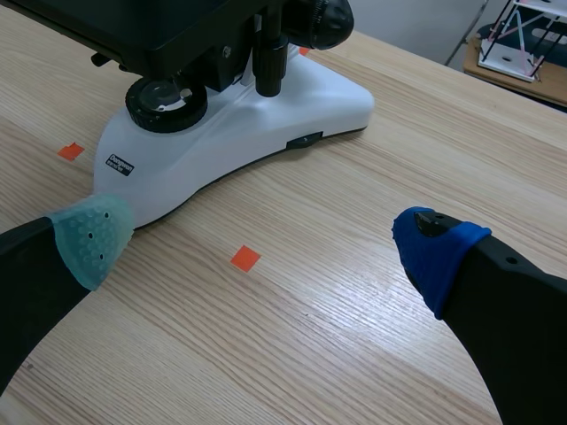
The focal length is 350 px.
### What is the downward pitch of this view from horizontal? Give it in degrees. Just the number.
57

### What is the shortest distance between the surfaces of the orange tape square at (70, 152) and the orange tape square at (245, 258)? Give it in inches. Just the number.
7.7

